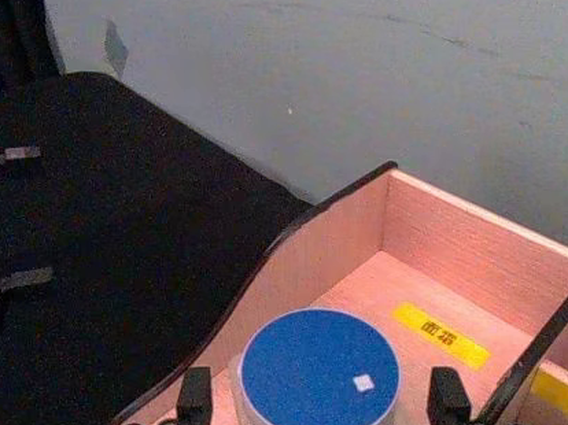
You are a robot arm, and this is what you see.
> Which is the more distant of the spot at 113,395 and the spot at 523,28? Answer in JSON.
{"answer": "spot at 113,395"}
> Can you see whether the spot at 83,207 or the spot at 505,287 is farther from the camera? Answer in JSON.
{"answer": "spot at 83,207"}
> Does the spot at 310,43 lie beyond 0.2 m of the camera? Answer in JSON.
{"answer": true}
> The spot at 172,268 — depth in metres? Round it. Answer in JSON.
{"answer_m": 0.43}
